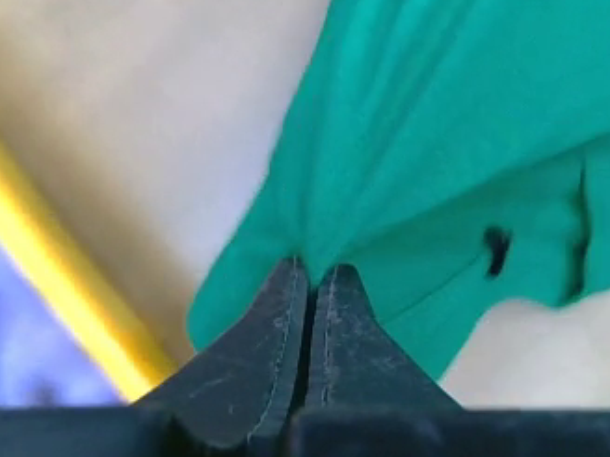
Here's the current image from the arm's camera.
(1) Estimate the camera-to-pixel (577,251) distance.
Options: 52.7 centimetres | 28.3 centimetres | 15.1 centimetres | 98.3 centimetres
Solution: 28.3 centimetres
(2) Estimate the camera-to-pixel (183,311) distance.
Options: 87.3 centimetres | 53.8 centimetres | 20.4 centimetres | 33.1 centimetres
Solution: 33.1 centimetres
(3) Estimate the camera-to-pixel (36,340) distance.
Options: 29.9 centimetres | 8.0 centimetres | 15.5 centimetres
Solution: 29.9 centimetres
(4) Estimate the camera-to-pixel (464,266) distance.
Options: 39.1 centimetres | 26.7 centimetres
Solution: 26.7 centimetres
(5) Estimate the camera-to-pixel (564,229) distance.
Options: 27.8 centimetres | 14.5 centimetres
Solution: 27.8 centimetres
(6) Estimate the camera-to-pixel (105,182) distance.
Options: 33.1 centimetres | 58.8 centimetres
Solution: 33.1 centimetres
